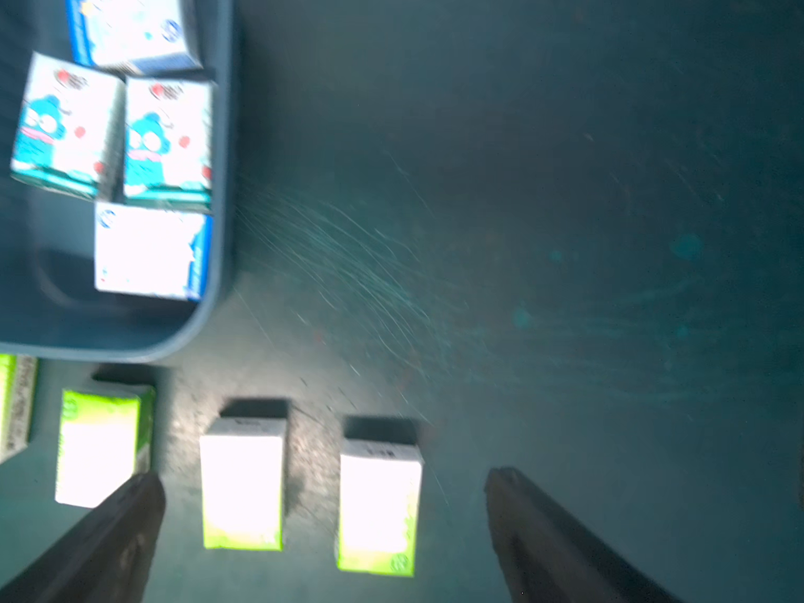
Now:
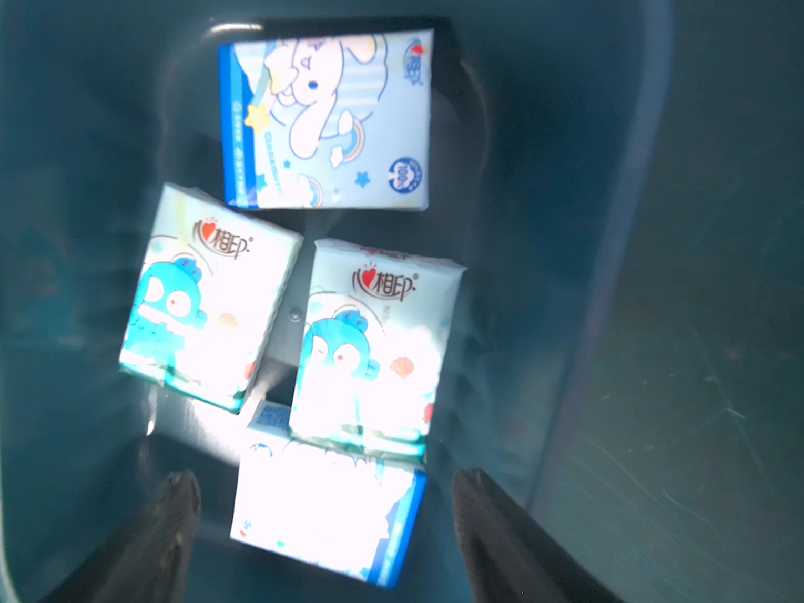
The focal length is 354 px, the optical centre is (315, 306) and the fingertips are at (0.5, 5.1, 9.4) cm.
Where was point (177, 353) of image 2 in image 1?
[50, 157]
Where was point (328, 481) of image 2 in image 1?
[151, 230]
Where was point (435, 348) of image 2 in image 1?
[202, 128]
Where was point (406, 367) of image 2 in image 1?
[186, 141]
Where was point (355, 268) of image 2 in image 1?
[148, 85]
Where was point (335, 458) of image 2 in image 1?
[153, 213]
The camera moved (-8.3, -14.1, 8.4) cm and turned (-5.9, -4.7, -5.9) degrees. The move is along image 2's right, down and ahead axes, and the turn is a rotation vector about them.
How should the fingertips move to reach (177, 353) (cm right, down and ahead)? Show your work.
Match in image 1: (50, 157)
Lens distortion: small
Without the rotation = (50, 157) rotated by (5.9, 4.7, 5.9) degrees = (98, 96)
Parallax in y = 96 - 353 = -257 px
Pixels from centre = 96 - 306 = -210 px
Depth = (focal length * move down - pixels from centre * move ahead) / parallax = (354 * (-14.1) - (-210) * 8.4) / (-257) = (-4991.4 - (-1764)) / (-257) = -3227.4 / (-257) = 12.6 cm
Right of the camera = (x - centre x) * depth / focal length = (177 - 315) * 12.6 / 354 = -4.9 cm
Down from the camera = (y - centre y) * depth / focal length = (353 - 306) * 12.6 / 354 = 1.7 cm
From the fingertips = (right, down, depth) - fingertips = (-4.9, 1.7, 12.6) - (0.5, 5.1, 9.4) = (-5.4, -3.4, 3.2) cm
If I closed now, would that point be between the fingertips? no
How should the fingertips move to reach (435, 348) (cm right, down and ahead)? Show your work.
Match in image 1: (202, 128)
Lens distortion: small, but non-square pixels can throw off triangulation
Depth: about 12.4 cm
Right of the camera = (x - centre x) * depth / focal length = (435 - 315) * 12.4 / 354 = 4.2 cm
Down from the camera = (y - centre y) * depth / focal length = (348 - 306) * 12.4 / 354 = 1.5 cm
From the fingertips = (right, down, depth) - fingertips = (4.2, 1.5, 12.4) - (0.5, 5.1, 9.4) = (3.7, -3.6, 3.0) cm
If I closed now, would that point be between the fingertips? no
